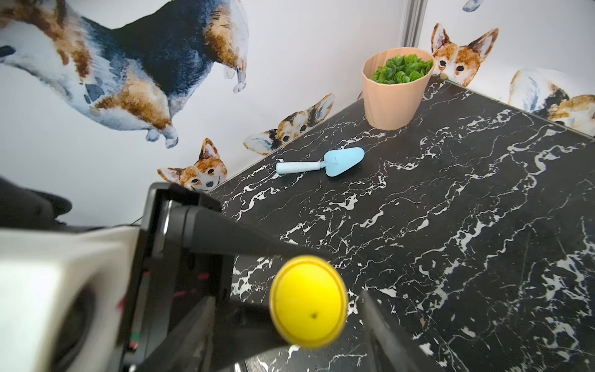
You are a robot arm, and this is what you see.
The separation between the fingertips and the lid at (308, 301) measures 0.014 meters.
